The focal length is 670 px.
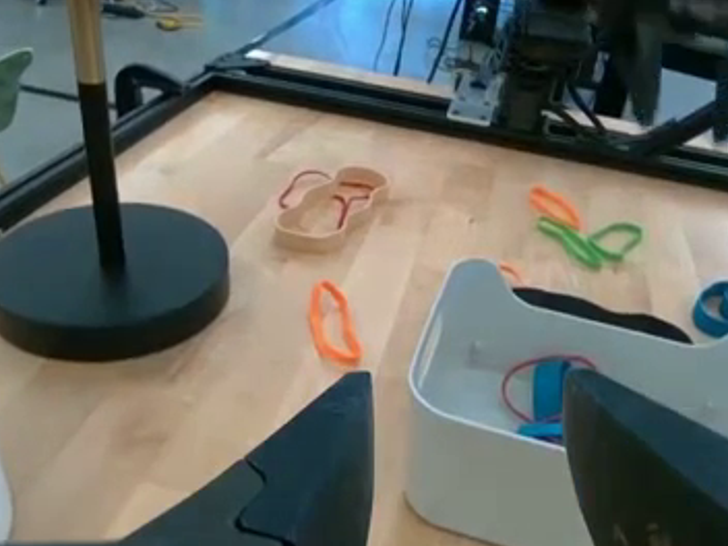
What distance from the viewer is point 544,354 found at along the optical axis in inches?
16.00

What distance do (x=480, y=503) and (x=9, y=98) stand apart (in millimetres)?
249

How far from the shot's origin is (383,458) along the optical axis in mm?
366

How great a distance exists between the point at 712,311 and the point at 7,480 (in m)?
0.485

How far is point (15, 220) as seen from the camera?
20.36 inches

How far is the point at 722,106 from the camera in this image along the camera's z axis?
0.350 metres

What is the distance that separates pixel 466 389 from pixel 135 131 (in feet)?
1.426

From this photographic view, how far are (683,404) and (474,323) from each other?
13.4 cm

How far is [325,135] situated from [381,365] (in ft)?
1.200

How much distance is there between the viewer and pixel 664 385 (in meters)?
0.392

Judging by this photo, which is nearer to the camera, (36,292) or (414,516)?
(414,516)

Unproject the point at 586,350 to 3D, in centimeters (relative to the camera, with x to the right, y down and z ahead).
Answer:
(13.5, 4.7, 40.0)

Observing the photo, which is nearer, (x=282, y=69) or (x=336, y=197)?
(x=336, y=197)

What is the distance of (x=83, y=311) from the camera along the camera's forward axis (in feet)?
1.334

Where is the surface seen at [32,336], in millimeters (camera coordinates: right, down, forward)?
(-194, 37, 402)

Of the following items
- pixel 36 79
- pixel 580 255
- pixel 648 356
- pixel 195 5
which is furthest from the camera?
pixel 195 5

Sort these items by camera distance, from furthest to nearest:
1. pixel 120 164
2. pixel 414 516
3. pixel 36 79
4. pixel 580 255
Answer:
pixel 36 79
pixel 120 164
pixel 580 255
pixel 414 516

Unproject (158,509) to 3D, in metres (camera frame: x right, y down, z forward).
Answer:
(-0.099, 0.114, 0.328)

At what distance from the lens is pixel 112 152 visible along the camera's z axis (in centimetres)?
40.8

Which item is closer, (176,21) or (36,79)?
(36,79)

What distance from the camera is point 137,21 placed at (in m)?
3.639

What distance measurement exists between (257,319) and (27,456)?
158mm

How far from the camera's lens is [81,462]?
1.137 feet
